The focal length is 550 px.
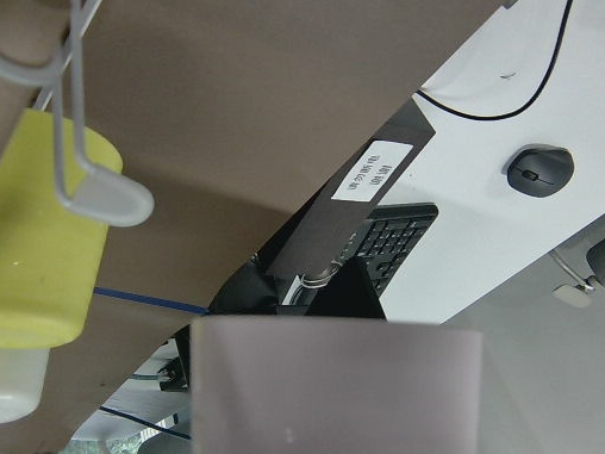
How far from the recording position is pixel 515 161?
72.8 cm

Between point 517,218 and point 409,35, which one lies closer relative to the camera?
point 409,35

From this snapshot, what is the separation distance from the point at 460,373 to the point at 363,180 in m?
0.438

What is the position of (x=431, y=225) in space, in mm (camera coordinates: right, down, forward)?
(185, -1, 800)

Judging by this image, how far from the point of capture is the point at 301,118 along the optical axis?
397mm

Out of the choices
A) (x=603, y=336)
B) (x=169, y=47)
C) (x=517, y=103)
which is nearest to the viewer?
(x=169, y=47)

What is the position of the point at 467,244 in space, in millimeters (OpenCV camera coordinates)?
(261, 29, 886)

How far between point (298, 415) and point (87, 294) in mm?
148

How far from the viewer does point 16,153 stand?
8.00 inches

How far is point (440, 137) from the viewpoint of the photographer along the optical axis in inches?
25.30

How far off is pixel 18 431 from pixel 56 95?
0.586 meters

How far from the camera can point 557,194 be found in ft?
2.787

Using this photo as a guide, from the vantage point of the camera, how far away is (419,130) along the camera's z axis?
51.3 centimetres

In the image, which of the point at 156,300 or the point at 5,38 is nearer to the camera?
the point at 5,38

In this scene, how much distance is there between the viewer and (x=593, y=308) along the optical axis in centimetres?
214.6

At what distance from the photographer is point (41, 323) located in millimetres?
199

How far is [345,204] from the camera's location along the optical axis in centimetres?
56.3

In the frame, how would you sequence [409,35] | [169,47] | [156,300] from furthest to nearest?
[156,300], [409,35], [169,47]

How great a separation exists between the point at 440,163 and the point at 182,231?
0.364 meters

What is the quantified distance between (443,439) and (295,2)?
0.907 ft

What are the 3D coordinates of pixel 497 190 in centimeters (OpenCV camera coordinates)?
(27.0, -5.1, 78.1)

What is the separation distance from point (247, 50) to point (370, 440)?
0.918ft

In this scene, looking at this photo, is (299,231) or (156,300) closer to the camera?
(156,300)
